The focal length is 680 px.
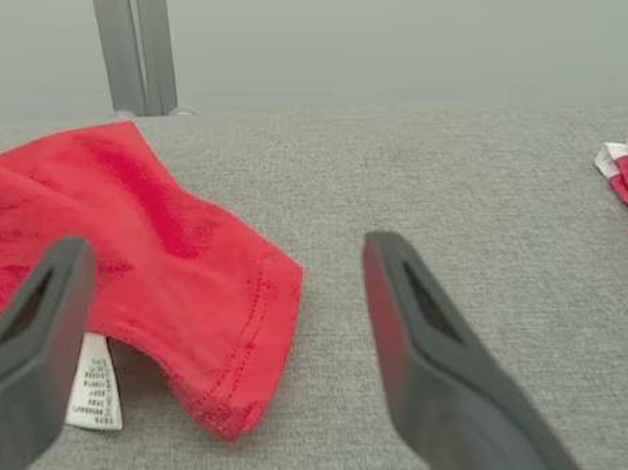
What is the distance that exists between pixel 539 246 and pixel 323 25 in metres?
0.46

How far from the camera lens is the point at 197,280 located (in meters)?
0.26

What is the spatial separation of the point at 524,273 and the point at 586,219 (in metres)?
0.06

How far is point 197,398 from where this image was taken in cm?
20.8

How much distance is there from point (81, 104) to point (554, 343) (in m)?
0.61

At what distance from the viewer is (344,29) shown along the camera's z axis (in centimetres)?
70.7

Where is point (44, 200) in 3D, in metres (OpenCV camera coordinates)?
(-0.099, -0.013, 0.238)

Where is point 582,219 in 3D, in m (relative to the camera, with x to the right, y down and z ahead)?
(0.119, -0.008, 0.329)

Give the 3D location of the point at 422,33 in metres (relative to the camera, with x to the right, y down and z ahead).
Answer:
(0.109, -0.208, 0.715)

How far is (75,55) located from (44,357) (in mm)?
694

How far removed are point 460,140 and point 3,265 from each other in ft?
0.86

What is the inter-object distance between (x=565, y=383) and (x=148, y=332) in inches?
5.57

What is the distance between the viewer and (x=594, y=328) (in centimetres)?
27.0

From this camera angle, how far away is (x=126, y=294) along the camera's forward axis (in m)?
0.22

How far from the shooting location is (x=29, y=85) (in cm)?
71.6

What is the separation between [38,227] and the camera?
0.770 ft

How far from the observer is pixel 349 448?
8.71 inches

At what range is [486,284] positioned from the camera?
0.941ft
